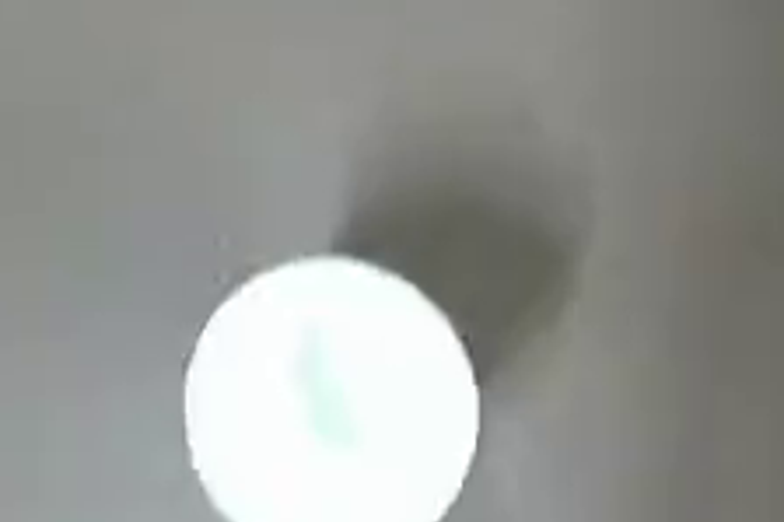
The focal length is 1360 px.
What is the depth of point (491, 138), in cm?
42.0
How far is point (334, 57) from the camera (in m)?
0.420
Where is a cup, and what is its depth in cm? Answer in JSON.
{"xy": [334, 408], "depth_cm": 33.8}
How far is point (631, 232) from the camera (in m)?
0.420
